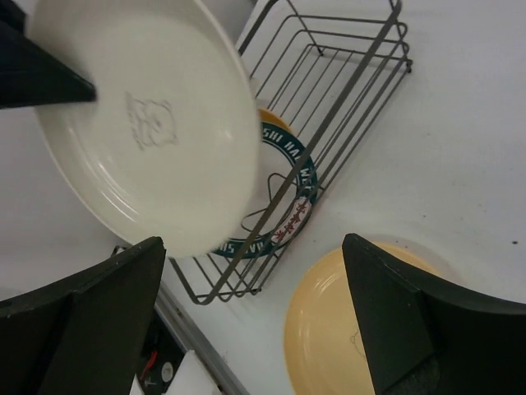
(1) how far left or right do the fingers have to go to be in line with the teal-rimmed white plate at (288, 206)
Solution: 4 cm right
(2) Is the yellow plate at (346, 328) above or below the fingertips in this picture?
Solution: below
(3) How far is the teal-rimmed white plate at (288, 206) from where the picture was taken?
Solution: around 44 cm
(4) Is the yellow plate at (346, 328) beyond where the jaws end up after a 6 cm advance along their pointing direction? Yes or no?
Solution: no
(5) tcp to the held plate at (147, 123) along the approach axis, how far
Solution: around 12 cm
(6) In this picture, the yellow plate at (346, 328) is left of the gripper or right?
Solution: right
